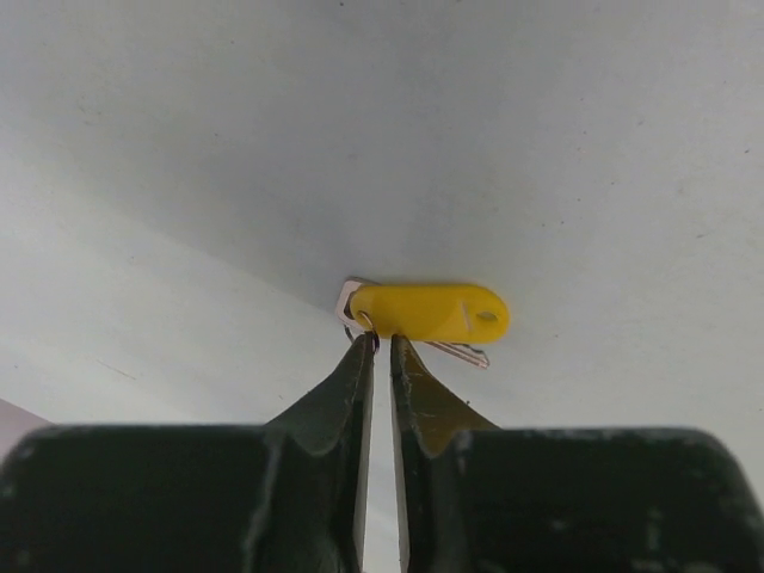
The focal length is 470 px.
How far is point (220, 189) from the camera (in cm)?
13.5
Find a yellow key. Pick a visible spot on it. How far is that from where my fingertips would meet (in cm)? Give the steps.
Where the fingertips would meet: pixel (380, 345), depth ≈ 14.9 cm
Yellow key: pixel (433, 313), depth ≈ 13.6 cm
Forward = object depth - fingertip depth = 13.6 - 14.9 = -1.3 cm
Right of the fingertips ≈ 1.6 cm
Down from the fingertips ≈ -1.1 cm
Total distance = sqrt(forward^2 + right^2 + down^2) = sqrt((-1.3)^2 + 1.6^2 + (-1.1)^2) = 2.3 cm
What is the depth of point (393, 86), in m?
0.10
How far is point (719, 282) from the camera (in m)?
0.10
